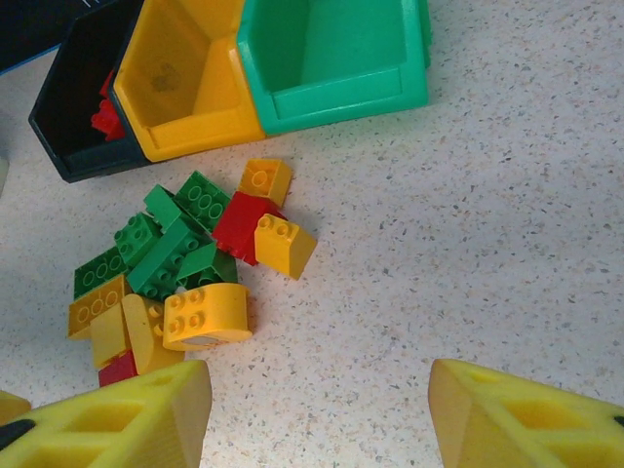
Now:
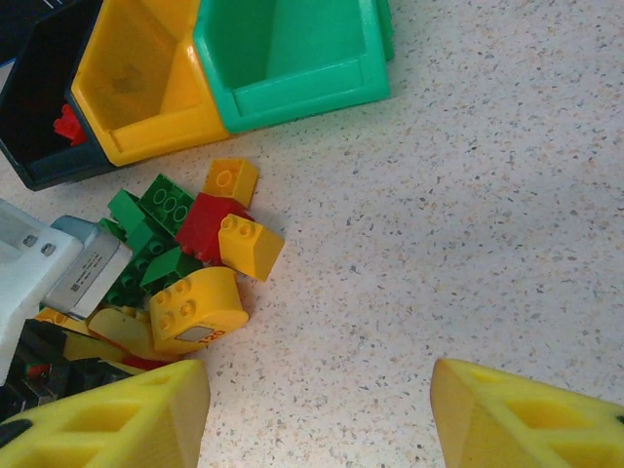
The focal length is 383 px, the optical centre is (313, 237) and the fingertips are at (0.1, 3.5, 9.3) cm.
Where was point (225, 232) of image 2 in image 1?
[261, 231]
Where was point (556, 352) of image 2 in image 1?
[586, 360]
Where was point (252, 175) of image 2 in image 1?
[286, 175]
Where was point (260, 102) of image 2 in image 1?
[299, 106]
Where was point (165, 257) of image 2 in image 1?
[199, 254]
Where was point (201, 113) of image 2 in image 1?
[239, 114]
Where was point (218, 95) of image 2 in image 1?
[258, 97]
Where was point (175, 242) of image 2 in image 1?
[210, 239]
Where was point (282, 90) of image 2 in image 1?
[320, 95]
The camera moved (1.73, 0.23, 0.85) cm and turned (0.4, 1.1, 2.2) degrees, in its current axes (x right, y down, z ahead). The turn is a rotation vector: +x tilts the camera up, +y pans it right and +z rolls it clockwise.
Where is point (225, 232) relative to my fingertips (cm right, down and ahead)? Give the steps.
Same point in image 1: (261, 231)
Lens distortion: small
Without the rotation = (261, 231) rotated by (-0.4, -1.1, -2.2) degrees = (253, 236)
Parallax in x = 253 - 225 = 28 px
Pixels from centre = 253 - 313 = -60 px
Depth = (focal length * move right - pixels from centre * move ahead) / parallax = (383 * 1.73 - (-60) * 0.85) / 28 = (662.59 - (-51)) / 28 = 713.59 / 28 = 25.5 cm
Right of the camera = (x - centre x) * depth / focal length = (225 - 313) * 25.5 / 383 = -5.9 cm
Down from the camera = (y - centre y) * depth / focal length = (232 - 237) * 25.5 / 383 = -0.3 cm
Offset = (right, down, depth) - fingertips = (-5.9, -0.3, 25.5) - (0.1, 3.5, 9.3) = (-6.0, -3.8, 16.2) cm
Between the fingers? no
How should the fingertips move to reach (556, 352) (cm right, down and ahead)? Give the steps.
Same point in image 1: (586, 360)
Lens distortion: small
Without the rotation = (586, 360) rotated by (-0.4, -1.1, -2.2) degrees = (580, 351)
Parallax in x = 580 - 556 = 24 px
Pixels from centre = 580 - 313 = 267 px
Depth = (focal length * move right - pixels from centre * move ahead) / parallax = (383 * 1.73 - 267 * 0.85) / 24 = (662.59 - 226.95) / 24 = 435.64 / 24 = 18.2 cm
Right of the camera ≈ 11.7 cm
Down from the camera ≈ 5.5 cm
Offset = (right, down, depth) - fingertips = (11.7, 5.5, 18.2) - (0.1, 3.5, 9.3) = (11.6, 2.0, 8.9) cm
Between the fingers? no
